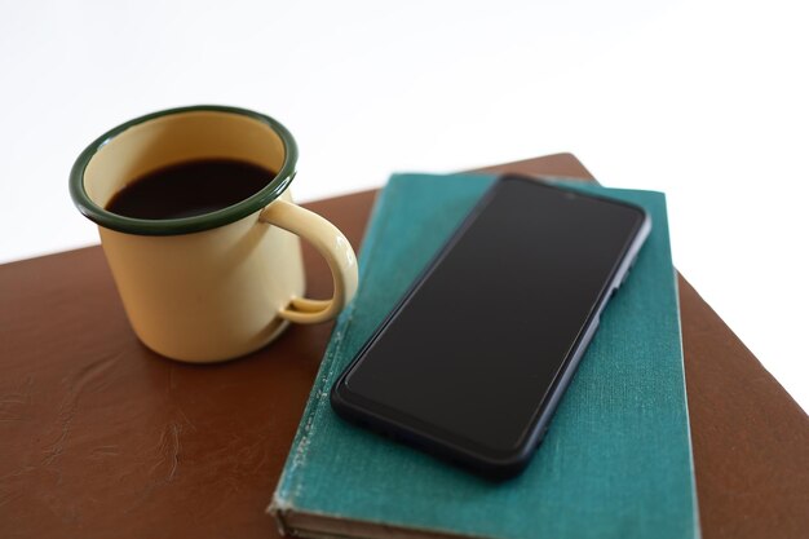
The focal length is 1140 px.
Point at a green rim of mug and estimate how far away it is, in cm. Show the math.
Position in the image: (186, 221)
Endpoints: (73, 198), (295, 164)
Size in the image = √((295 − 73)² + (198 − 164)²) = 225 px
Real size ≈ 8.4 cm
Depth = focal length × real size / size in the image = 1140 × 8.4 / 225 = 42.6 cm
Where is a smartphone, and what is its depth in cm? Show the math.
Position in the image: (494, 326)
Endpoints: (398, 440), (602, 199)
Size in the image = √((602 − 398)² + (440 − 199)²) = 316 px
Real size ≈ 12.6 cm
Depth = focal length × real size / size in the image = 1140 × 12.6 / 316 = 45.5 cm
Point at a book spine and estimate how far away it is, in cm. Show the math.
Position in the image: (325, 378)
Endpoints: (278, 525), (392, 181)
Size in the image = √((392 − 278)² + (525 − 181)²) = 362 px
Real size ≈ 13.8 cm
Depth = focal length × real size / size in the image = 1140 × 13.8 / 362 = 43.5 cm
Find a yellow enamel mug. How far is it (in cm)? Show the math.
Position in the image: (215, 248)
Endpoints: (114, 129), (287, 323)
Size in the image = √((287 − 114)² + (323 − 129)²) = 260 px
Real size ≈ 10.3 cm
Depth = focal length × real size / size in the image = 1140 × 10.3 / 260 = 45.2 cm
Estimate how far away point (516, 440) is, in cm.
41.1
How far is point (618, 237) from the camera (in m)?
0.502
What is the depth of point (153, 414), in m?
0.461
